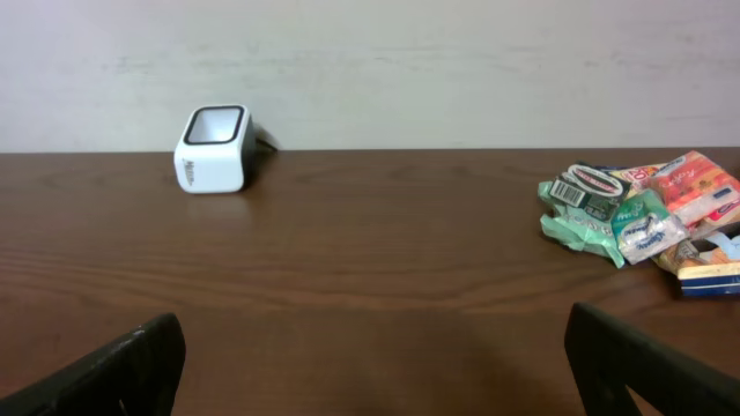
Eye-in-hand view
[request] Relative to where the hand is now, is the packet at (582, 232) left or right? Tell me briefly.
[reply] Right!
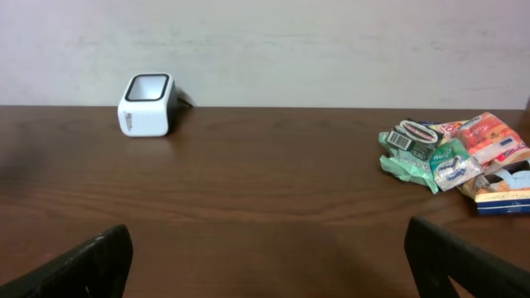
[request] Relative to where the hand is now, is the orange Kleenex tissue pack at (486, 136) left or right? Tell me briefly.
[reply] Right!
